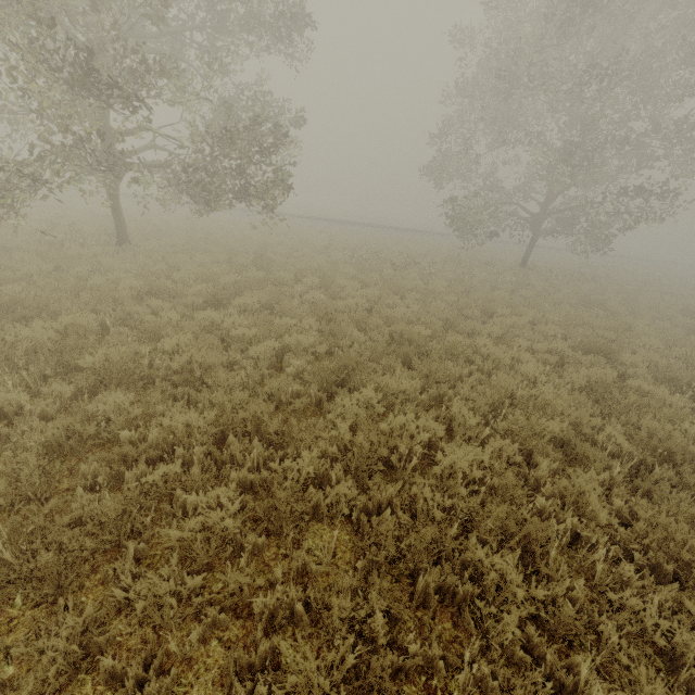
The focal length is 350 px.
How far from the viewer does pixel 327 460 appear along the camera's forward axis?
4426mm

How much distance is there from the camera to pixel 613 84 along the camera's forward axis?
17.6m

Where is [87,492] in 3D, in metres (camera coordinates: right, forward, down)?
(-2.62, 3.49, 1.46)

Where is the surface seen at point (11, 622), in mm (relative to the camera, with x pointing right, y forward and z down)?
(-2631, 2721, 2155)

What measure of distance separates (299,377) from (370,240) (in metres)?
20.5

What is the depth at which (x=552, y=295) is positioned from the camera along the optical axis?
1563 cm

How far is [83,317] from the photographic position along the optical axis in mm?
6879

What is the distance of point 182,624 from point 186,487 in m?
1.50

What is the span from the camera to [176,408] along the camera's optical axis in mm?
4914

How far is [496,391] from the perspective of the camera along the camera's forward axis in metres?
6.28

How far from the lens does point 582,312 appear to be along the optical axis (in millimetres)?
13727

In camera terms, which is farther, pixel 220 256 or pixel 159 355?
pixel 220 256

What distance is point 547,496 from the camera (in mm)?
4484

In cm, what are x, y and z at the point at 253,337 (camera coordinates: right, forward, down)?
(-207, 768, -23)

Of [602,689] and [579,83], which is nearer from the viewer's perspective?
[602,689]

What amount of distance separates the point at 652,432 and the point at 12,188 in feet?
51.2

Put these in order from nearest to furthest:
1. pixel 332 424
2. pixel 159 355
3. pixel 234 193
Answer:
pixel 332 424, pixel 159 355, pixel 234 193

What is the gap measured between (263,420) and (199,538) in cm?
199

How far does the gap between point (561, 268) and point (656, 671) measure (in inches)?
1068

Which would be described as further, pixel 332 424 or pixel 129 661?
pixel 332 424

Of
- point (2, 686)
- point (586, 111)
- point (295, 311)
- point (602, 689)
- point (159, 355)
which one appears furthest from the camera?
point (586, 111)
